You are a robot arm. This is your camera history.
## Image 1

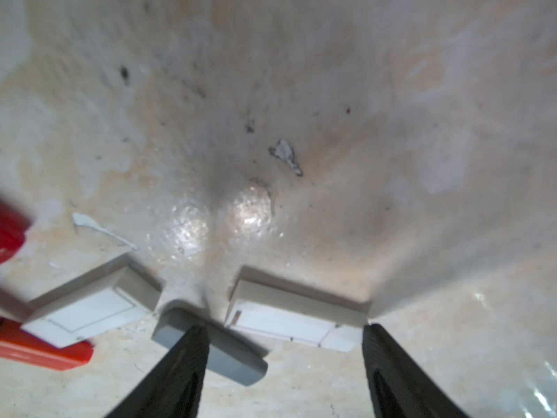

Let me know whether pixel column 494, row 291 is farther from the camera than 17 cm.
No.
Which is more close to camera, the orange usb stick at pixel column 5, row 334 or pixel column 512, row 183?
Pixel column 512, row 183.
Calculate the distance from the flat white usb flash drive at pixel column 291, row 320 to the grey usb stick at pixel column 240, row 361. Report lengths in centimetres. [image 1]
~3.8 cm.
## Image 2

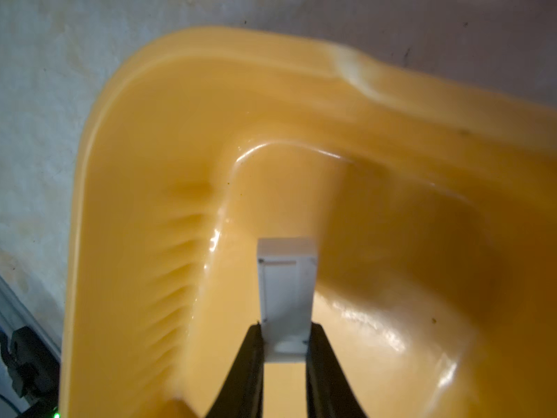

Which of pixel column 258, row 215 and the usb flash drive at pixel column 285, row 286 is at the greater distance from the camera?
Pixel column 258, row 215.
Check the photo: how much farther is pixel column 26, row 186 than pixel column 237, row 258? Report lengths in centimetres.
~7.5 cm.
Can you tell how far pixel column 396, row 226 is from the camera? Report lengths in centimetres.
~9.8 cm.
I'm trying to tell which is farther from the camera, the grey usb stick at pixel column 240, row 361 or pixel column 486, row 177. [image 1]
The grey usb stick at pixel column 240, row 361.
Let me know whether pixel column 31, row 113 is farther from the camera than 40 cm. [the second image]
No.
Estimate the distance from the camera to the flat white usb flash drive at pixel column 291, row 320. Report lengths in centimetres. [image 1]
~9.1 cm.
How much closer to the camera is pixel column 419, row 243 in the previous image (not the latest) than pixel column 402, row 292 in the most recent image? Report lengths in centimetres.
2.3 cm.
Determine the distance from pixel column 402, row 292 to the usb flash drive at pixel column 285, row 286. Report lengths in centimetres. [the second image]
~5.9 cm.
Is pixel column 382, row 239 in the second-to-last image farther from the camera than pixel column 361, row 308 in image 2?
No.
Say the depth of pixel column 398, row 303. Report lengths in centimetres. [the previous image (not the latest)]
~9.5 cm.
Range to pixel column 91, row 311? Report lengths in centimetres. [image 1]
~8.6 cm.
